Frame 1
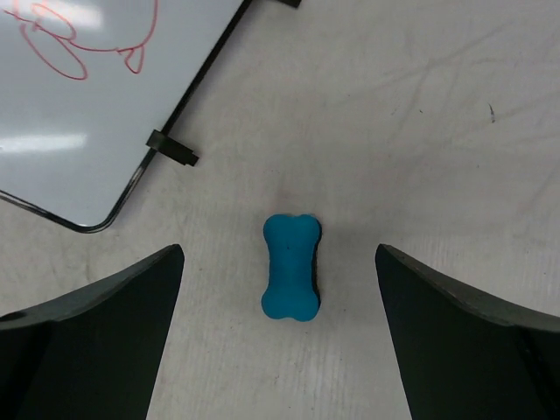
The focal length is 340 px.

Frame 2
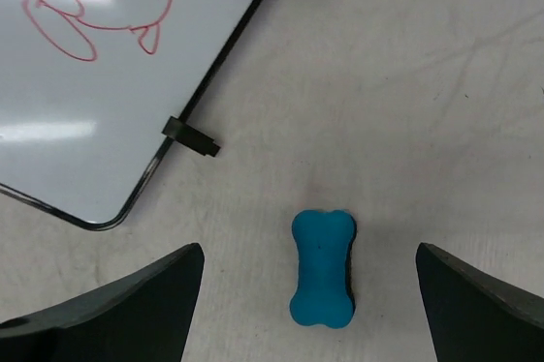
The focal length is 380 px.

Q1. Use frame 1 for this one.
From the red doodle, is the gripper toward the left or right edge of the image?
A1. right

